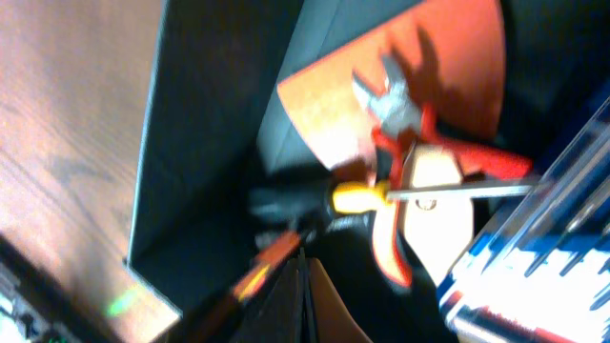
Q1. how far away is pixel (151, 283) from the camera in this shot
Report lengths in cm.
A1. Looks like 13.6cm.

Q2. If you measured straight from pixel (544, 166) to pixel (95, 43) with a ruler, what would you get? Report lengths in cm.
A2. I'd say 29.0cm.

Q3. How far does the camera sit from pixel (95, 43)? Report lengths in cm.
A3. 23.5cm, roughly.

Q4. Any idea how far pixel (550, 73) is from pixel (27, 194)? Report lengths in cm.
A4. They're about 47.2cm apart.

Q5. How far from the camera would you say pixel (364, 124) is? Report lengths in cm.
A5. 14.2cm from the camera.

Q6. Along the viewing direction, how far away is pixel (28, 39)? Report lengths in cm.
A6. I'd say 27.3cm.

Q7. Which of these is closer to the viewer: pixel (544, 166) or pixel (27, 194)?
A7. Pixel (544, 166) is closer to the camera.

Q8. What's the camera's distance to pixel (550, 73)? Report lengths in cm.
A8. I'd say 11.7cm.

